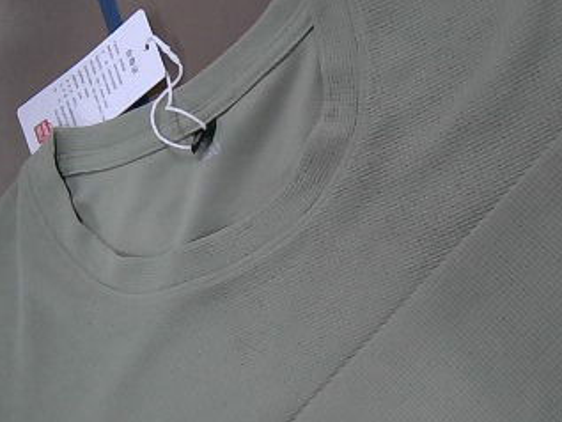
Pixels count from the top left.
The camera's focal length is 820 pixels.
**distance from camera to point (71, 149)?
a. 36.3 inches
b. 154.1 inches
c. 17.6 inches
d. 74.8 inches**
c

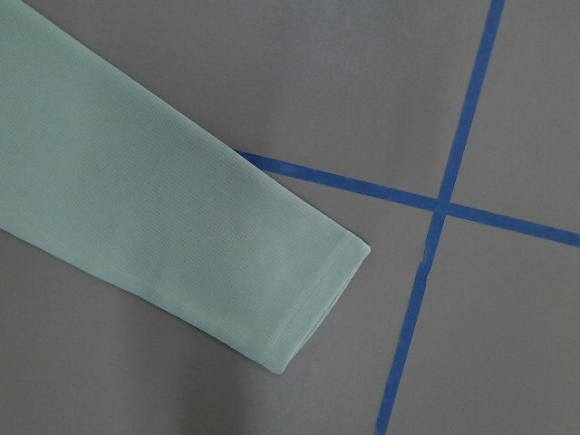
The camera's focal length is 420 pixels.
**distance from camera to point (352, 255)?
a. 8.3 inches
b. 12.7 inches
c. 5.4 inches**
b

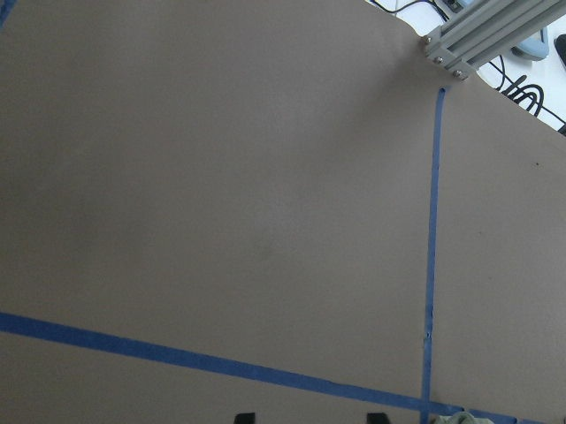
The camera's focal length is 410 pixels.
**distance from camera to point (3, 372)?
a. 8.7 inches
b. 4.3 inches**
a

